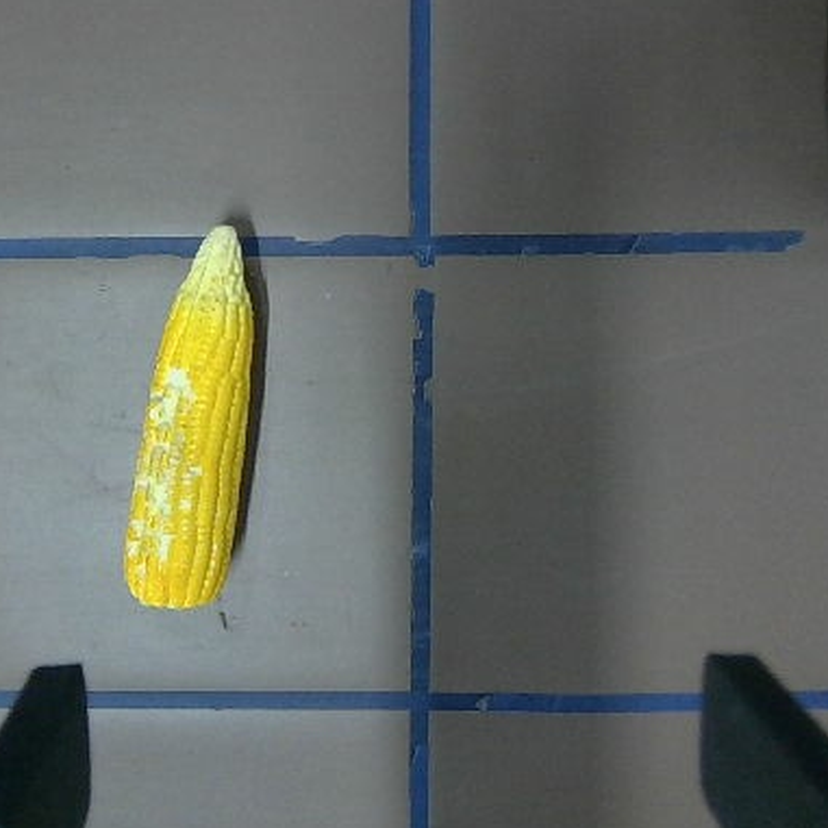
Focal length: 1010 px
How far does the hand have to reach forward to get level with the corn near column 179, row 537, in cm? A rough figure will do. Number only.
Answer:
30
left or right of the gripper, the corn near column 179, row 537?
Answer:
left
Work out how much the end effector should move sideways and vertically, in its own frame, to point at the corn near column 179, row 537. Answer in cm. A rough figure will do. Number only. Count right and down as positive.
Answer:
[-7, 8]
